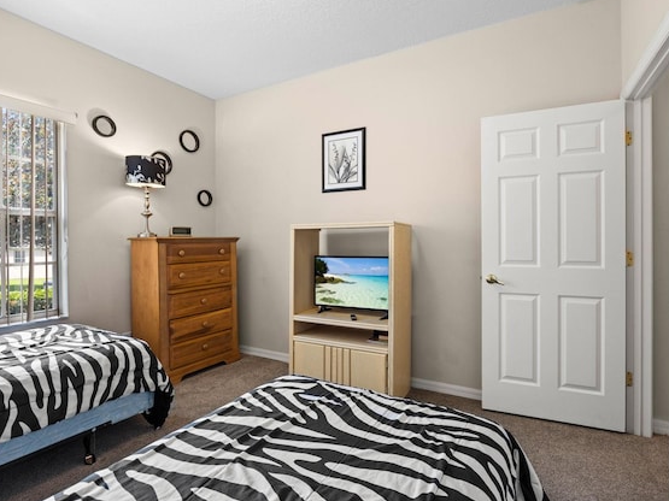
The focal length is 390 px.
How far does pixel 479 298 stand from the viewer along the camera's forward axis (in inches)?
111

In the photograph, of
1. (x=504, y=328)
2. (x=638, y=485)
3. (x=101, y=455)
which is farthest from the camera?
(x=504, y=328)

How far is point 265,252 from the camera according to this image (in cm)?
393

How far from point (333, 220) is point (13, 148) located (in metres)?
2.36

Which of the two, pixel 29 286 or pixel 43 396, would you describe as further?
pixel 29 286

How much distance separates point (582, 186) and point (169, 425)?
299 cm

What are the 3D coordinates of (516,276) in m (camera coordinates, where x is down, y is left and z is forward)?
(0.17, -1.21, 2.52)

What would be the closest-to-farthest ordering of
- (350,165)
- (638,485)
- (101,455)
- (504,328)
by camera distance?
(638,485) < (101,455) < (504,328) < (350,165)

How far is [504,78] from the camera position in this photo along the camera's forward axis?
2.72 m

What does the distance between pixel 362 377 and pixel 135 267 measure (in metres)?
2.12

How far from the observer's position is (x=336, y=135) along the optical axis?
343 cm

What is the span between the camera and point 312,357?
2999mm

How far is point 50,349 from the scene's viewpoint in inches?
85.2

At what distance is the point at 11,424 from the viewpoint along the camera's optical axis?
1755 mm

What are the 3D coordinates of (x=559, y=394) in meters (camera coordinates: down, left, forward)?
(0.91, -1.43, 2.39)

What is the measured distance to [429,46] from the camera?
118 inches

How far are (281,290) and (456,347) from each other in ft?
5.74

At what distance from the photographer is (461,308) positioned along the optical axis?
2893 mm

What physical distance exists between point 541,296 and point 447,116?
1486mm

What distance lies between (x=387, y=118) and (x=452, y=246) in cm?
118

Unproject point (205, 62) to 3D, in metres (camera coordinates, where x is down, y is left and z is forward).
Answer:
(-1.63, 1.11, 3.37)

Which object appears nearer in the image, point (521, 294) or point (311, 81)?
point (521, 294)

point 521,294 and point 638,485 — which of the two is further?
point 521,294
